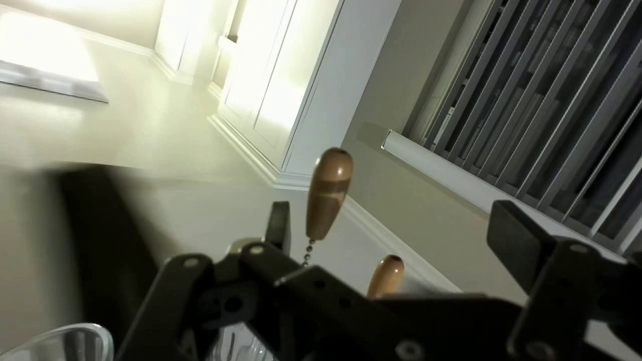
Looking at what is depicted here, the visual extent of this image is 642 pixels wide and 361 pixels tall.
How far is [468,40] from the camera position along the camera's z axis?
1.529m

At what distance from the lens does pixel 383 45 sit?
1.849 metres

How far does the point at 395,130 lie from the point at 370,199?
36.9 centimetres

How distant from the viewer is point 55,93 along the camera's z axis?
1825 millimetres

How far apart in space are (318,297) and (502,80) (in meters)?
1.586

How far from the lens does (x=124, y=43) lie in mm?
3201

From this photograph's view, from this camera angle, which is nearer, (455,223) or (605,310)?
(605,310)

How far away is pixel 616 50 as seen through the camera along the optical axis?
116.4 cm

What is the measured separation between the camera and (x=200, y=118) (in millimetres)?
2335

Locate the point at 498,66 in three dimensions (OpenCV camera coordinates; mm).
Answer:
(684, -448, 1437)

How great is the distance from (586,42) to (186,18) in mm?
2759

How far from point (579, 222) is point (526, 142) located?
1.072ft

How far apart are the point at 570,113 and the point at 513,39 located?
364 mm

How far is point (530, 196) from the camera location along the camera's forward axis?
134.0cm

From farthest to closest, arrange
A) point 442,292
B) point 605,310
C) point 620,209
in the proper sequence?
point 442,292, point 620,209, point 605,310

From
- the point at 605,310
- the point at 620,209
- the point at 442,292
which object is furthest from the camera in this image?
the point at 442,292

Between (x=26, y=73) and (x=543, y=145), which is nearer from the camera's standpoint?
(x=543, y=145)

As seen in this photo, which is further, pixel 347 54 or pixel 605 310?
pixel 347 54

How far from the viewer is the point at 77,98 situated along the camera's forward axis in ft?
6.124

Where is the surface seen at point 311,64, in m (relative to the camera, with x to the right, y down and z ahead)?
(-0.054, -0.536, 1.692)

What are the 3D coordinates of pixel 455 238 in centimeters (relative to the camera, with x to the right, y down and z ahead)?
(54.0, 23.7, 150.9)

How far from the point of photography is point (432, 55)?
1637 millimetres

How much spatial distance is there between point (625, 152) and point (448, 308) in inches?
54.30
